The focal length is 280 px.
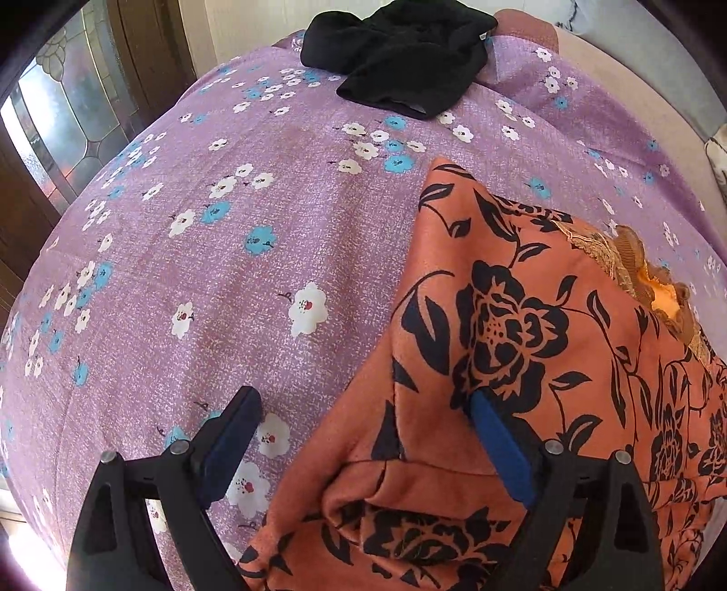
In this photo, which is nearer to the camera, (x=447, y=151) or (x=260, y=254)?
(x=260, y=254)

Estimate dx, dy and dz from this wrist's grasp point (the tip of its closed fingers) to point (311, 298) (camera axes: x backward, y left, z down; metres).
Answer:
(-0.009, 0.025, -0.043)

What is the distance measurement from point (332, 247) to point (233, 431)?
10.9cm

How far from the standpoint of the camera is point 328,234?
15.8cm

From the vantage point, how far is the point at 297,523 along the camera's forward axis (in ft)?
0.27

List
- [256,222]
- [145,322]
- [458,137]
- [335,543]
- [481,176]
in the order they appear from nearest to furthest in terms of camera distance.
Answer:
1. [335,543]
2. [145,322]
3. [256,222]
4. [481,176]
5. [458,137]

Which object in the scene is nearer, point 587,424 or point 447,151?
point 587,424

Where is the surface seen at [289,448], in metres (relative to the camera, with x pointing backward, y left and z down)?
(-0.108, 0.032, 0.058)

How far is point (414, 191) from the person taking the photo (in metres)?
0.18

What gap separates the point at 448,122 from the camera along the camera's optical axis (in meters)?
0.24

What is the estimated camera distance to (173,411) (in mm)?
111

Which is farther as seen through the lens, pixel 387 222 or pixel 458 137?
pixel 458 137

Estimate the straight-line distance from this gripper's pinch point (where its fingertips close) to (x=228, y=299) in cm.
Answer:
8.5

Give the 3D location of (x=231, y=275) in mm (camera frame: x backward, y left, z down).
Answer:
(-148, 76, -22)

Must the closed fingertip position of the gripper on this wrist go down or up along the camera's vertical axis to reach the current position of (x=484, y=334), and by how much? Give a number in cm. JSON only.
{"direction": "up", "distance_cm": 2.5}

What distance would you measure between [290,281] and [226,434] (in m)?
0.09

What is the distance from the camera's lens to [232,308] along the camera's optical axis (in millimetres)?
139

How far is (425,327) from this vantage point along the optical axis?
0.333ft

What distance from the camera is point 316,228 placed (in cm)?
16.1

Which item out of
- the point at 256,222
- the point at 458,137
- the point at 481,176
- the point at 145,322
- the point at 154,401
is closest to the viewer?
the point at 154,401

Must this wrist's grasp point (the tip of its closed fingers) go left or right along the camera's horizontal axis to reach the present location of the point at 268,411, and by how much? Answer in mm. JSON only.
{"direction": "left", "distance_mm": 42}

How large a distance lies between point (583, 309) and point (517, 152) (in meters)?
0.19

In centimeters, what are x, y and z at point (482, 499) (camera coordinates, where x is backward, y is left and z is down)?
(-8.6, -4.8, 7.5)

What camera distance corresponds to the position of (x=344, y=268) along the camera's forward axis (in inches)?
5.83

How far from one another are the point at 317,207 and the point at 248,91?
0.989ft

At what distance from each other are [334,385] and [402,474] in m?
0.05

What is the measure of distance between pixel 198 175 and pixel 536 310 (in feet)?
0.91
